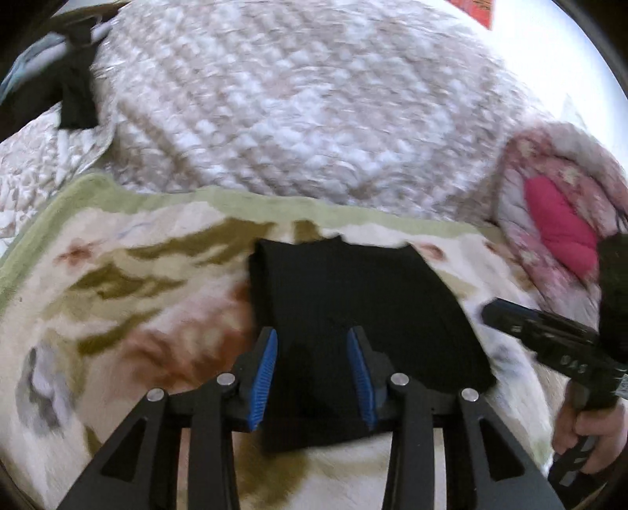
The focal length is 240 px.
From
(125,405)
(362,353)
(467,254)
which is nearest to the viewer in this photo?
(362,353)

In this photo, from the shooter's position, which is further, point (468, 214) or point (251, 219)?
point (468, 214)

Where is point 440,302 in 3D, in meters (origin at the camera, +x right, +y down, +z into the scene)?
(0.134, 0.034, 0.222)

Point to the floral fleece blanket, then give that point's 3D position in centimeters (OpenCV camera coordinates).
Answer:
(118, 298), at (-17.3, 2.6, 16.5)

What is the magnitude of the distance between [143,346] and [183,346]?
3.7 cm

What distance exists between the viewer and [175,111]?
27.5 cm

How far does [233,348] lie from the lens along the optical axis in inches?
7.06

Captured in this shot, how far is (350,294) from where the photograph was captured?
0.213m

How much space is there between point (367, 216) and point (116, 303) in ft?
1.149

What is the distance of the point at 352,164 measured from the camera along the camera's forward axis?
1.225ft

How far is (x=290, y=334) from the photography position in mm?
163

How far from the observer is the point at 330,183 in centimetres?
38.7

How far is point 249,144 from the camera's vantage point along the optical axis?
13.14 inches

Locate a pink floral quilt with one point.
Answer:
(561, 220)

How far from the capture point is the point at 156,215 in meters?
0.237

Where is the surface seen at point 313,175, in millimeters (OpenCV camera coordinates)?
(5, -154, 376)

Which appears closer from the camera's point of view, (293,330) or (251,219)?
(293,330)

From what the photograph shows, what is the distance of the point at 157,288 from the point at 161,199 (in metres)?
0.171

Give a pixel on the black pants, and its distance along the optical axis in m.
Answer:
(353,306), 0.204 m

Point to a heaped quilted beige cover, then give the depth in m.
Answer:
(298, 110), 0.327 m

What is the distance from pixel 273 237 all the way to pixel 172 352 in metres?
0.181
